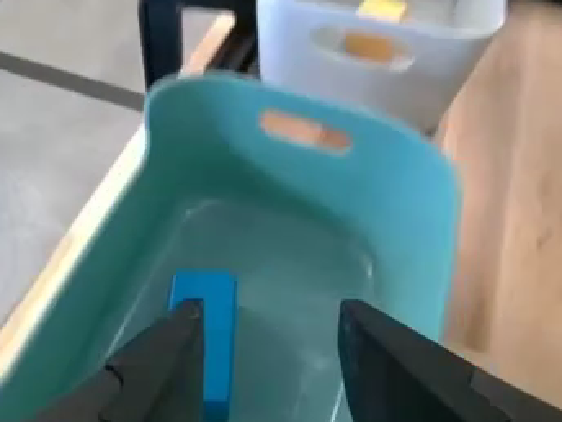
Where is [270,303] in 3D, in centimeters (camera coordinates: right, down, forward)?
(-0.6, 4.7, 26.6)

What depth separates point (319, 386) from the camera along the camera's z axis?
243 mm

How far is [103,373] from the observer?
7.0cm

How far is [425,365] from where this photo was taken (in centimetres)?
7.7

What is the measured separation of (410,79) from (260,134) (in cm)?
10.3

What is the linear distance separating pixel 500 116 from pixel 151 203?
0.244 meters

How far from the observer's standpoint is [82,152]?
55.33 inches

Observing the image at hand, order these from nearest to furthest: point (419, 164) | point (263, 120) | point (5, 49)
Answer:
point (419, 164)
point (263, 120)
point (5, 49)

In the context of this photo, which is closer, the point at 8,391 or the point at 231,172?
the point at 8,391

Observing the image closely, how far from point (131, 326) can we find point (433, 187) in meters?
0.152

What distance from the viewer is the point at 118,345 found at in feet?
0.795

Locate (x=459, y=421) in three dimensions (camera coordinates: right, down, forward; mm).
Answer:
(21, 25, 64)

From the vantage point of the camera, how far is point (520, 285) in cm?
29.1

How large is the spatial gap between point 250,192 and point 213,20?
0.603 ft

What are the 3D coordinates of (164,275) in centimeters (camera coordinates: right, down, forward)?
(-6.0, 3.3, 26.7)

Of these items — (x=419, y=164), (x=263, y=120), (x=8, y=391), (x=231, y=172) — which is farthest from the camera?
(x=231, y=172)

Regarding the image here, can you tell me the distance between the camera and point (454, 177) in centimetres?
22.1

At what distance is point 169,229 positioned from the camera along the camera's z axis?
281 mm

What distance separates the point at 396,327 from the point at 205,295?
0.149 metres

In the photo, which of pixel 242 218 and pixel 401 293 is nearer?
pixel 401 293

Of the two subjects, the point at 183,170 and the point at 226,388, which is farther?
the point at 183,170

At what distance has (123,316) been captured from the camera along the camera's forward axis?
0.250 metres

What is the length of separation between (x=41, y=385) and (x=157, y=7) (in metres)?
0.280
